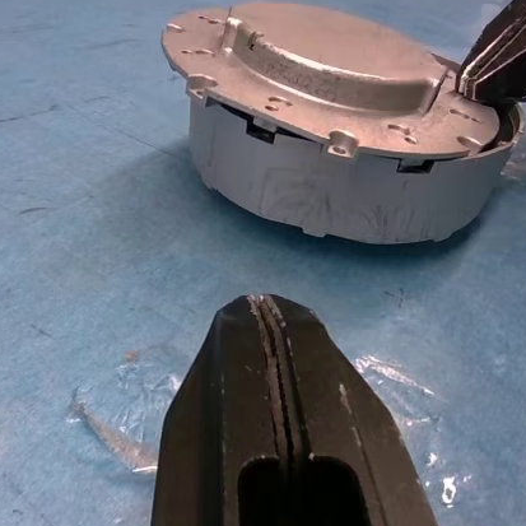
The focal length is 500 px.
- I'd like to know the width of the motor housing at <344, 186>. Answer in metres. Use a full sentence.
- To grasp the motor housing at <344, 186>, the gripper must open about 0.093 meters.
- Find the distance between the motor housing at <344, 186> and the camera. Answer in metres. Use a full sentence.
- In this image, the depth of the motor housing at <344, 186> is roughly 0.126 meters.
